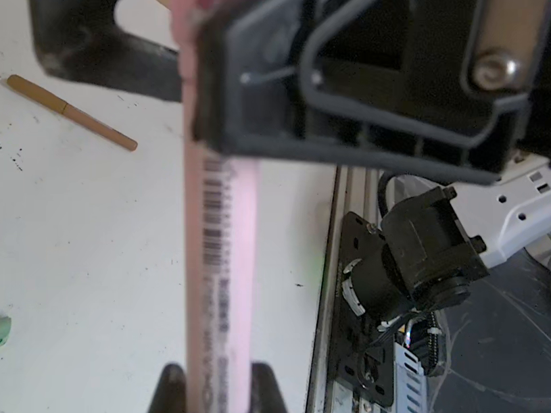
Input: I'd like the distance from the camera to the surface at [201, 345]. Answer in inches.
Output: 2.8
Input: Is the surface at [527, 229] less than 20 inches out from the lens?
Output: Yep.
Input: Is the surface at [291, 282] less than 10 inches out from the lens?
Output: Nope.
Input: What is the distance between the surface at [348, 357] and the surface at [362, 346], measured point to point in inches?
Output: 0.8
